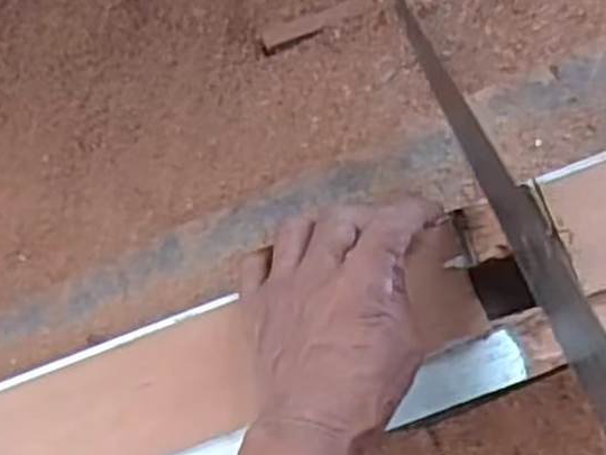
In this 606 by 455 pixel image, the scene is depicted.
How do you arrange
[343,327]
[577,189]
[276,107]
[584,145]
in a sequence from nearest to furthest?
[343,327] < [577,189] < [584,145] < [276,107]

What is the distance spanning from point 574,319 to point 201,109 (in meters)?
0.442

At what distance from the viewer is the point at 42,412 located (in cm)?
50.8

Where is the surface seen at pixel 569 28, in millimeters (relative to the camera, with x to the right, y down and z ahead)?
(241, -179, 774)

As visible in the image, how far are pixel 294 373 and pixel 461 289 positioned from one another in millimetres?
108

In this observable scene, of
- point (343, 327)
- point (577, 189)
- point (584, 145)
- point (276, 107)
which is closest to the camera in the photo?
point (343, 327)

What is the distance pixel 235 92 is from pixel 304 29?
0.091 metres

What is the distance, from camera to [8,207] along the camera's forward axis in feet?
2.696

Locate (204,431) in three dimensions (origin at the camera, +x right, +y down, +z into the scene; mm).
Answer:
(-57, 119, 509)

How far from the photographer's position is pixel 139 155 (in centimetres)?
81.0

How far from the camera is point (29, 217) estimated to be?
0.820m

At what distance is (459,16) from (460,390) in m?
0.427

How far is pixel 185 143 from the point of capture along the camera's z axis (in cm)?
80.4

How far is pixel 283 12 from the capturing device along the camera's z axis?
0.819m

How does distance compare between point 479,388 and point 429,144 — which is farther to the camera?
point 429,144

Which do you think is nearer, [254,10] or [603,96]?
[603,96]

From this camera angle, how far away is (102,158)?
32.09 inches

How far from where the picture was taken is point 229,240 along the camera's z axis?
22.22 inches

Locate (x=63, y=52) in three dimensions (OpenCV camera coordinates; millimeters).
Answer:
(-220, -161, 800)

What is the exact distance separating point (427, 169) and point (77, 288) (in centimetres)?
24.2

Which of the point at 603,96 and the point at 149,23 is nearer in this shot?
the point at 603,96

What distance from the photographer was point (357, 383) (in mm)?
431
